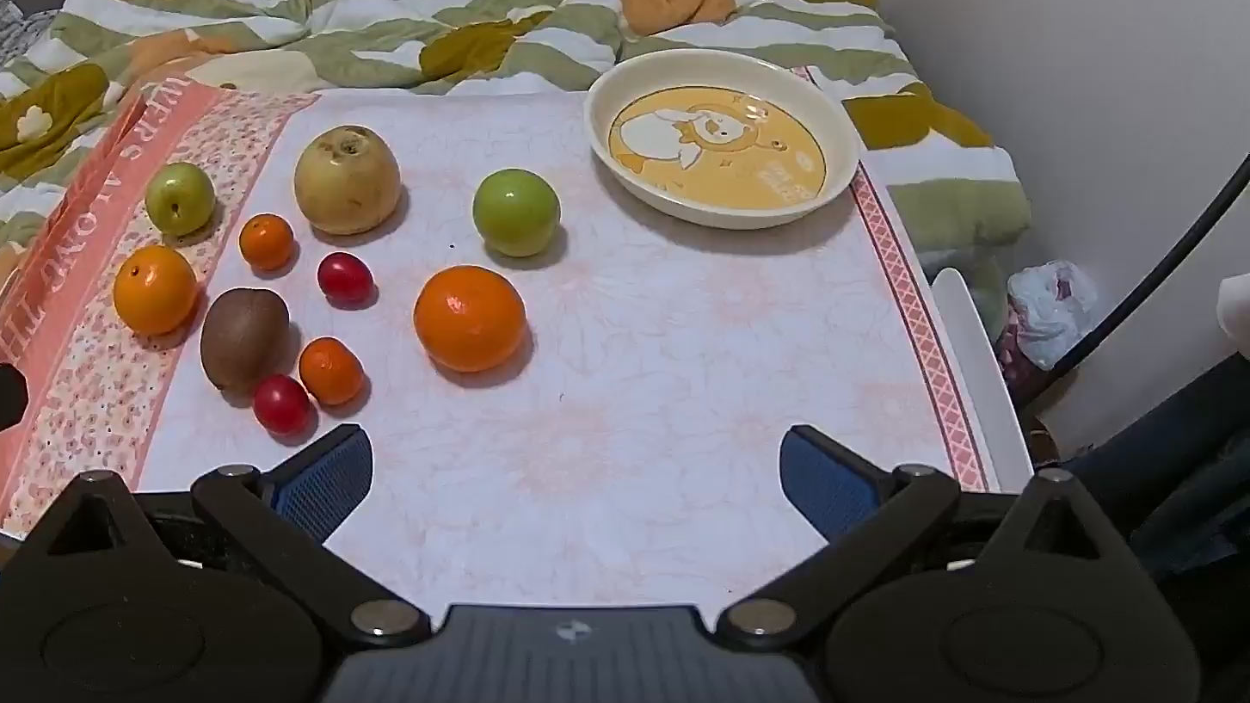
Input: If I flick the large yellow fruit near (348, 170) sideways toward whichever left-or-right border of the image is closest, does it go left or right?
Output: Left.
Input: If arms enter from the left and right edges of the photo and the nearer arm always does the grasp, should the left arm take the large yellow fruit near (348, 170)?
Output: Yes.
